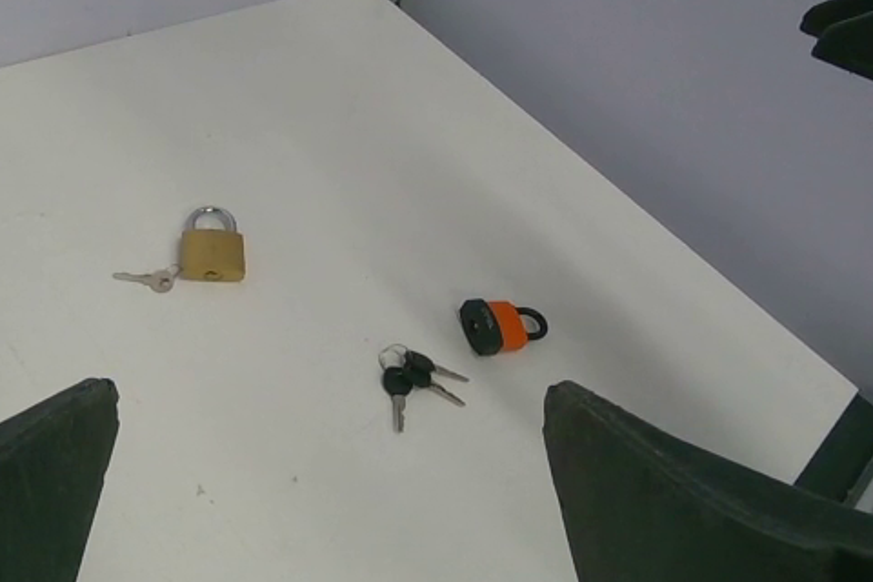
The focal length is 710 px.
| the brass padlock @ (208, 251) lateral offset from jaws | left by 10.0 cm |
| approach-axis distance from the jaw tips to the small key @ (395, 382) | 21.0 cm |
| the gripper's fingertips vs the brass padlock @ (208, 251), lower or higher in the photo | lower |
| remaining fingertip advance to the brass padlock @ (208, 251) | 29.8 cm |
